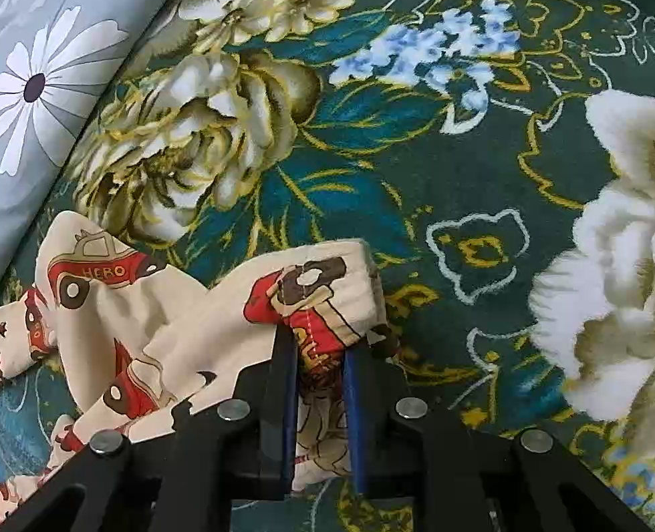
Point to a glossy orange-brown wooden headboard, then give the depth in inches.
not in this picture
How far away from the viewer does the grey-blue daisy quilt sit, in inches?
about 12.7 in
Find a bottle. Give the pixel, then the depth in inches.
no bottle in view
Which object lies further away from the lens, the dark green floral blanket at column 450, row 166 or the spot at pixel column 440, row 421?
the dark green floral blanket at column 450, row 166
